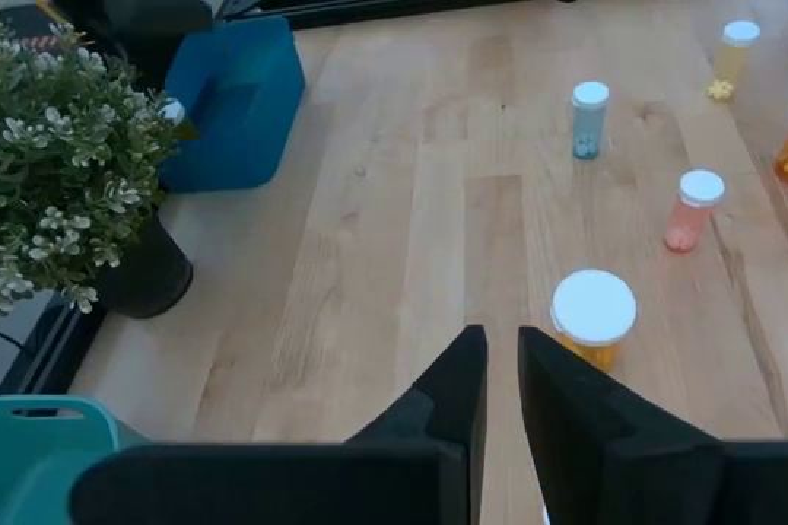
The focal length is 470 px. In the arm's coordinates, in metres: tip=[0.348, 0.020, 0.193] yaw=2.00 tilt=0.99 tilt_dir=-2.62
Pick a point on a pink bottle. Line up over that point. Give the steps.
Pink bottle: at (701, 183)
Going straight down, the gripper lands at: (527, 507)
Error right in the picture ≈ 0.126 m
Error up in the picture ≈ 0.172 m
Picture right, in the arm's axes = (cos(yaw), sin(yaw)) = (cos(2.00), sin(2.00)) = (-0.416, 0.909)
Picture up, in the arm's axes = (-sin(yaw), cos(yaw)) = (-0.909, -0.416)
Move = error right · picture right + error up · picture up = 0.126 · (-0.416, 0.909) + 0.172 · (-0.909, -0.416) = (-0.209, 0.043) m
Target = tip + move = (0.348, 0.020) + (-0.209, 0.043) = (0.139, 0.063) m
Length of the move = √((-0.209)² + 0.043²) = 0.213 m
Lined up before the move (within 0.02 m)? 0.213 ≥ 0.02, so no
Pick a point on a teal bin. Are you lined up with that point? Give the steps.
Teal bin: at (56, 432)
Going straight down, the gripper lands at: (527, 507)
Error right in the picture ≈ -0.290 m
Error up in the picture ≈ 0.040 m
Picture right, in the arm's axes = (cos(yaw), sin(yaw)) = (cos(2.00), sin(2.00)) = (-0.416, 0.909)
Picture up, in the arm's axes = (-sin(yaw), cos(yaw)) = (-0.909, -0.416)
Move = error right · picture right + error up · picture up = -0.290 · (-0.416, 0.909) + 0.040 · (-0.909, -0.416) = (0.084, -0.280) m
Target = tip + move = (0.348, 0.020) + (0.084, -0.280) = (0.432, -0.260) m
Length of the move = √(0.084² + (-0.280)²) = 0.292 m
Lined up (within 0.02 m)? 0.292 ≥ 0.02, so no
